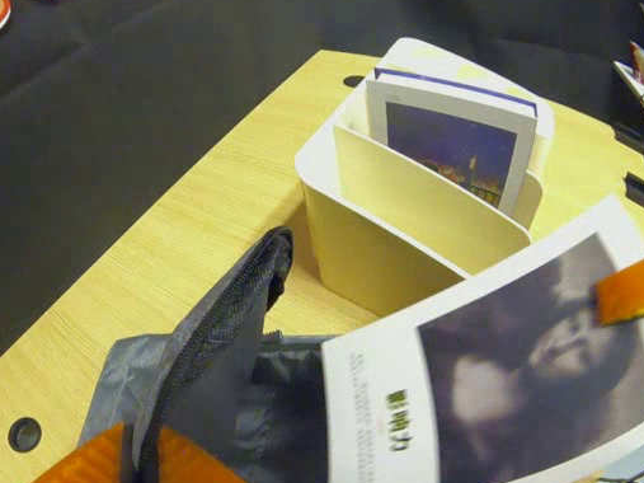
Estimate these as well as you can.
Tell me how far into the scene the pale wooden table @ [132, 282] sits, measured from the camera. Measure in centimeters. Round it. 51 cm
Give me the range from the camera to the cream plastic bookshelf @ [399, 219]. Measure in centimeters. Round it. 46 cm
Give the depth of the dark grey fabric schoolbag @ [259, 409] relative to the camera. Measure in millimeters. 372 mm
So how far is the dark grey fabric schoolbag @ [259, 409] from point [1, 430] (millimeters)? 354 mm
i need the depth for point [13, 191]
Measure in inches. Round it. 13 in
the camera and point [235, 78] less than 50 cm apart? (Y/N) N
